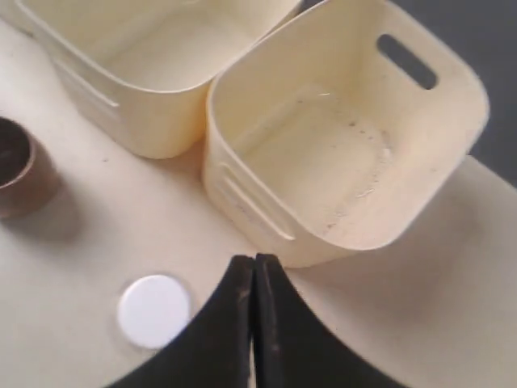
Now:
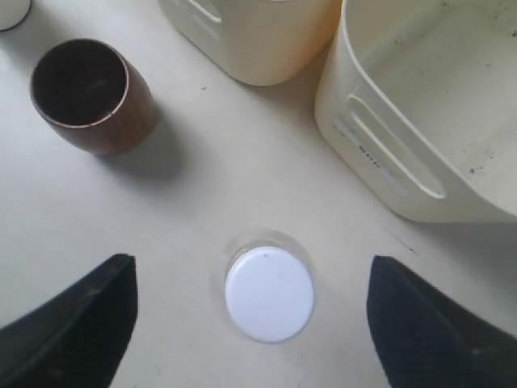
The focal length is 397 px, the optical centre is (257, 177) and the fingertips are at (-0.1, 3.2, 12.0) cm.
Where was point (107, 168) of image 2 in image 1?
[6, 231]
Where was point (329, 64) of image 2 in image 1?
[206, 141]
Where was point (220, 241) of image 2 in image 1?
[116, 284]
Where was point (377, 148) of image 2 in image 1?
[247, 205]
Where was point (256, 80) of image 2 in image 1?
[152, 154]
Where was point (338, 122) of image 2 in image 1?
[218, 186]
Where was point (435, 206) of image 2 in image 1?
[295, 248]
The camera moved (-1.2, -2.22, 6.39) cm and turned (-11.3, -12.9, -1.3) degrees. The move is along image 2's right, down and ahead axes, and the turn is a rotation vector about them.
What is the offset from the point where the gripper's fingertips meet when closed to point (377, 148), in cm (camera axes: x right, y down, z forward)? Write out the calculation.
Match in image 1: (247, 205)
Lens distortion: small
With the camera's turn undone = (247, 205) rotated by (11.3, 12.9, 1.3) degrees = (338, 127)
Parallax in x = 338 - 377 = -39 px
Pixels from centre = 338 - 257 = 81 px
Depth = (focal length * move right - pixels from centre * move ahead) / parallax = (397 * (-1.2) - 81 * 6.39) / (-39) = (-476.4 - 517.59) / (-39) = -993.99 / (-39) = 25.5 cm
Right of the camera = (x - centre x) * depth / focal length = (377 - 257) * 25.5 / 397 = 7.7 cm
Down from the camera = (y - centre y) * depth / focal length = (148 - 177) * 25.5 / 397 = -1.9 cm
From the fingertips = (right, down, depth) - fingertips = (7.7, -1.9, 25.5) - (-0.1, 3.2, 12.0) = (7.8, -5.1, 13.5) cm
Would the fingertips close on that exact spot? no
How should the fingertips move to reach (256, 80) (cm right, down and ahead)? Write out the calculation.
Match in image 1: (152, 154)
Lens distortion: small
With the camera's turn undone = (152, 154) rotated by (11.3, 12.9, 1.3) degrees = (244, 74)
Parallax in x = 244 - 256 = -12 px
Pixels from centre = 244 - 257 = -13 px
Depth = (focal length * move right - pixels from centre * move ahead) / parallax = (397 * (-1.2) - (-13) * 6.39) / (-12) = (-476.4 - (-83.07)) / (-12) = -393.33 / (-12) = 32.8 cm
Right of the camera = (x - centre x) * depth / focal length = (256 - 257) * 32.8 / 397 = -0.1 cm
Down from the camera = (y - centre y) * depth / focal length = (80 - 177) * 32.8 / 397 = -8.0 cm
From the fingertips = (right, down, depth) - fingertips = (-0.1, -8.0, 32.8) - (-0.1, 3.2, 12.0) = (0.0, -11.2, 20.8) cm
Would the fingertips close on that exact spot? no
